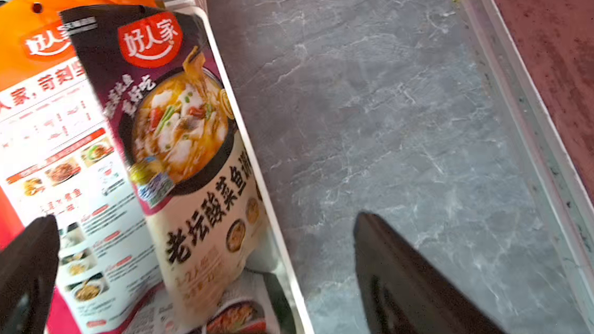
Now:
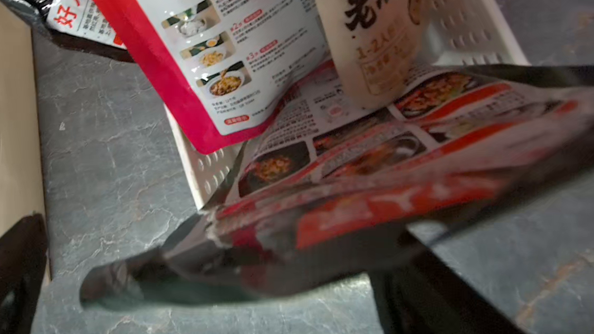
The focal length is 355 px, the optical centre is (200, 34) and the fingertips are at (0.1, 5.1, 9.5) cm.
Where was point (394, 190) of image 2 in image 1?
out of view
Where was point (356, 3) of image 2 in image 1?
[173, 244]
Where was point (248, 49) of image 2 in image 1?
[107, 262]
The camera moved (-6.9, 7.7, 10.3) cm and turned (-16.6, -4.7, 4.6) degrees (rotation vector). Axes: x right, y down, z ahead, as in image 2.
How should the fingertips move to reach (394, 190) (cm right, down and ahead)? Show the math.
In image 1: out of view, so can't triangulate
Depth by eye ~ 8.4 cm
Right of the camera ~ 4.6 cm
Down from the camera ~ 3.4 cm
From the fingertips = (right, down, depth) - fingertips = (4.6, 3.4, 8.4) - (0.1, 5.1, 9.5) = (4.5, -1.7, -1.1) cm
If I closed now, would that point be between the fingertips? no
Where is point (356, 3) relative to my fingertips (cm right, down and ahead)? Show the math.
In image 1: (173, 244)
Lens distortion: small
With the camera's turn undone = (173, 244) rotated by (16.6, 4.7, -4.6) degrees = (215, 123)
Parallax in x = 215 - 356 = -141 px
Pixels from centre = 215 - 200 = 15 px
Depth = (focal length * move right - pixels from centre * move ahead) / parallax = (355 * (-6.9) - 15 * 10.3) / (-141) = (-2449.5 - 154.5) / (-141) = -2604 / (-141) = 18.5 cm
Right of the camera = (x - centre x) * depth / focal length = (356 - 200) * 18.5 / 355 = 8.1 cm
Down from the camera = (y - centre y) * depth / focal length = (3 - 34) * 18.5 / 355 = -1.6 cm
From the fingertips = (right, down, depth) - fingertips = (8.1, -1.6, 18.5) - (0.1, 5.1, 9.5) = (8.0, -6.7, 9.0) cm
If I closed now, would that point be between the fingertips? no
